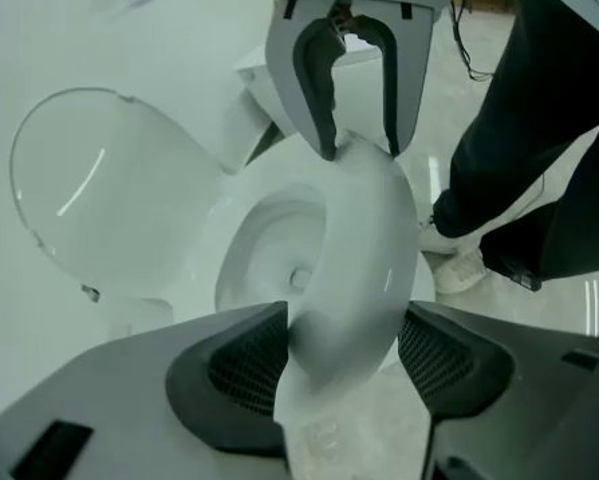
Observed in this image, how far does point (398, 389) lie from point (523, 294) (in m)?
0.533

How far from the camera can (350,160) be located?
0.134 metres

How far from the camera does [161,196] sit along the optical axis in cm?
41.5

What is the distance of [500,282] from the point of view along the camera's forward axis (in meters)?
0.490

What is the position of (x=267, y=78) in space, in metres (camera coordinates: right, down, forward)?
(-0.162, -0.642, 0.678)

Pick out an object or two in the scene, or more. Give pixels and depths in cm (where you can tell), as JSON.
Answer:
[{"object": "bowl", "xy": [267, 250]}, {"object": "pale shoe", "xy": [458, 270], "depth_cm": 53.5}]

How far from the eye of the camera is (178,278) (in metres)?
0.462

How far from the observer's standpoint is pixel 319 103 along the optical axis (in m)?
0.121

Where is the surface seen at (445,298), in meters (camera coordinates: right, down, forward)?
(0.478, 0.218, 0.571)

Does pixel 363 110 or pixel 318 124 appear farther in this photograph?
pixel 363 110

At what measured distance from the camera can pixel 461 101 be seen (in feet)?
2.464

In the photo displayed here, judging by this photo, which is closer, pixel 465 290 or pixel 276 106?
pixel 465 290

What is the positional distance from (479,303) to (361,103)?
89.2 cm

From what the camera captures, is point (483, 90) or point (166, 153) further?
point (483, 90)

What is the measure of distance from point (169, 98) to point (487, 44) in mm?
2448

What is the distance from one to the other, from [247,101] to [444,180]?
3.393ft

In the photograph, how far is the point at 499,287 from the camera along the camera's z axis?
488mm

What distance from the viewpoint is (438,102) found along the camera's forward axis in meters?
0.802
